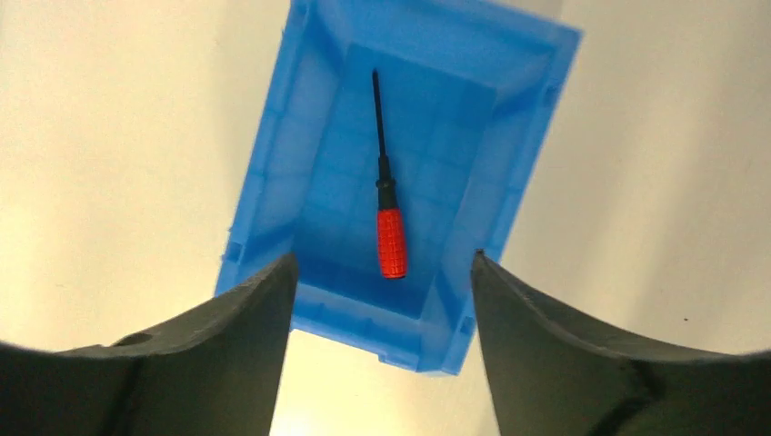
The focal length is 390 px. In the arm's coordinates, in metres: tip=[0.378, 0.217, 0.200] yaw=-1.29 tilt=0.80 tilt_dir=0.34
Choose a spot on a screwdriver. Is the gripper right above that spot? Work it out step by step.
Screwdriver: at (392, 242)
Where the gripper would land: (397, 219)
Error right in the picture ≈ -0.003 m
Error up in the picture ≈ -0.019 m
Picture right, in the arm's axes = (cos(yaw), sin(yaw)) = (cos(-1.29), sin(-1.29)) = (0.277, -0.961)
Picture up, in the arm's axes = (-sin(yaw), cos(yaw)) = (0.961, 0.277)
Move = error right * picture right + error up * picture up = -0.003 * (0.277, -0.961) + (-0.019) * (0.961, 0.277) = (-0.019, -0.002) m
Goal = tip + move = (0.378, 0.217) + (-0.019, -0.002) = (0.359, 0.215) m
Distance to move = sqrt((-0.019)^2 + (-0.002)^2) = 0.019 m
Lined up (within 0.02 m)? 0.019 < 0.02, so yes
